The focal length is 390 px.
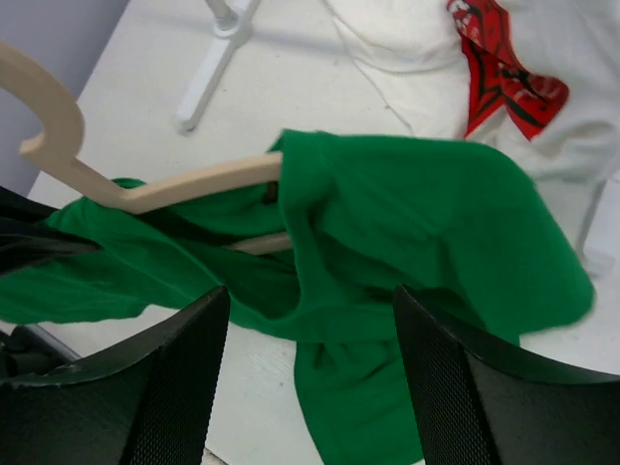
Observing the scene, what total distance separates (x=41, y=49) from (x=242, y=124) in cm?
41.7

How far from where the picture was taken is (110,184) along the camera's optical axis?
0.694ft

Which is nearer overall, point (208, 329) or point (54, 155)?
point (208, 329)

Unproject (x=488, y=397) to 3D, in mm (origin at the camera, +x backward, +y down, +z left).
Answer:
(-69, 30, -32)

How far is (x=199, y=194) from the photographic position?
0.22 meters

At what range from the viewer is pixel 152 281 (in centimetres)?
28.2

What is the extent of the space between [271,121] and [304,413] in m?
0.39

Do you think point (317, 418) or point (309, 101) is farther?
point (309, 101)

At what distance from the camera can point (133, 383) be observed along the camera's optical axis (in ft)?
0.24

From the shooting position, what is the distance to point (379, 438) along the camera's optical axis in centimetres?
41.8

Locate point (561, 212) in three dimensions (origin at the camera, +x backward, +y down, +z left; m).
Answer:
(-0.417, -0.022, -0.273)

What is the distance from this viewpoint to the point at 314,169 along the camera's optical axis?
7.85 inches

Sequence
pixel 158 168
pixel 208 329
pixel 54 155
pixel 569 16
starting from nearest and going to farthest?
pixel 208 329
pixel 54 155
pixel 569 16
pixel 158 168

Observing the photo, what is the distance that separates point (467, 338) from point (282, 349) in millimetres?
411

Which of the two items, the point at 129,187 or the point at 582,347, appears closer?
the point at 129,187

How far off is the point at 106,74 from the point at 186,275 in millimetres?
632

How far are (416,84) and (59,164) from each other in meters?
0.43

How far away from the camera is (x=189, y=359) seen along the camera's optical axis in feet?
0.33

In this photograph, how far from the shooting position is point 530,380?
61 mm

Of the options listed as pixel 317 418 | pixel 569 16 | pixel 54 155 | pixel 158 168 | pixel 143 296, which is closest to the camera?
pixel 54 155

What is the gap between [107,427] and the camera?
63 mm

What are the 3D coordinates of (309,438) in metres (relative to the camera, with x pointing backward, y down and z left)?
(-0.444, 0.236, 0.001)

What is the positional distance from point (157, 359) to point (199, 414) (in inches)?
1.48
